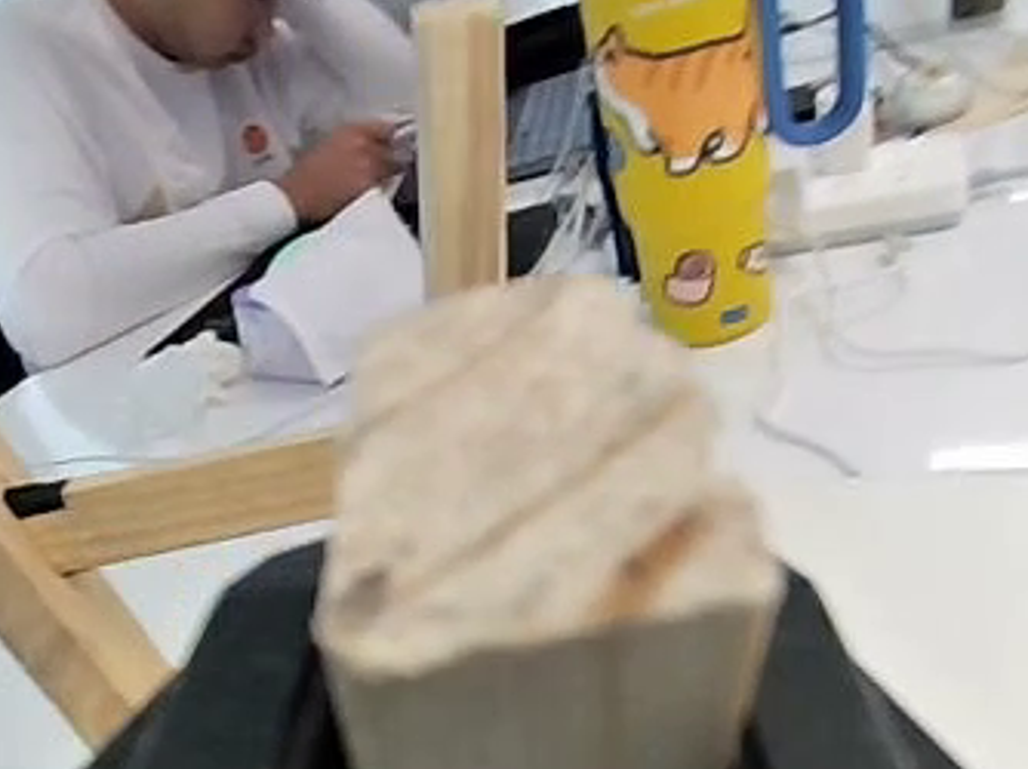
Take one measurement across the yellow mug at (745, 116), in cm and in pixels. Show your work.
True size ≈ 13.0 cm
Edges: (607, 135), (863, 100)
Apparent size = sqrt((863 - 607)^2 + (135 - 100)^2) = 258 px
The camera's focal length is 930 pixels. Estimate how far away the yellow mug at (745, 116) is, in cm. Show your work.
Depth = focal length * true size / apparent size = 930 * 13.0 / 258 = 46.9 cm
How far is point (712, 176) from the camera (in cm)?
47.1
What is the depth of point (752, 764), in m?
0.060
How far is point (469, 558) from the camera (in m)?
0.061
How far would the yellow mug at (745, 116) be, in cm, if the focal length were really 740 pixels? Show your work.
Depth = focal length * true size / apparent size = 740 * 13.0 / 258 = 37.3 cm
